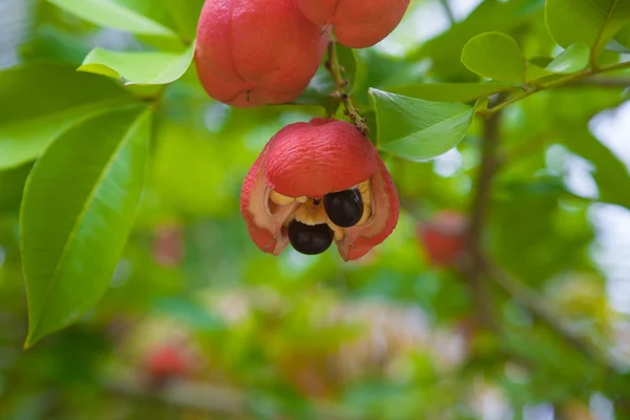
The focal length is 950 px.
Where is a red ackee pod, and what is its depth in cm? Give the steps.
Pixel: (318, 192)
Edge pixels: (243, 188), (396, 194)
Apparent span = sqrt((396 - 243)^2 + (194 - 188)^2) = 153 px
Actual span: about 7.1 cm
Distance from the camera = focal length * actual span / apparent span = 950 * 7.1 / 153 = 44.1 cm
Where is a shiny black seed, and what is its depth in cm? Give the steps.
Pixel: (310, 237)
Edge pixels: (289, 233), (332, 242)
Apparent span = sqrt((332 - 289)^2 + (242 - 233)^2) = 44 px
Actual span: about 2.1 cm
Distance from the camera = focal length * actual span / apparent span = 950 * 2.1 / 44 = 45.3 cm
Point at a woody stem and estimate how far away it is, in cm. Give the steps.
Pixel: (341, 89)
Edge pixels: (329, 41), (365, 135)
Apparent span = sqrt((365 - 329)^2 + (135 - 41)^2) = 101 px
Actual span: about 4.9 cm
Distance from the camera = focal length * actual span / apparent span = 950 * 4.9 / 101 = 46.1 cm
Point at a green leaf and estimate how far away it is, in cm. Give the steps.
Pixel: (81, 215)
Edge pixels: (28, 345), (119, 110)
Apparent span = sqrt((119 - 28)^2 + (345 - 110)^2) = 252 px
Actual span: about 13.3 cm
Distance from the camera = focal length * actual span / apparent span = 950 * 13.3 / 252 = 50.1 cm
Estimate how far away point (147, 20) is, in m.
0.554
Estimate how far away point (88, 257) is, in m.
0.498
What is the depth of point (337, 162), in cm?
41.8
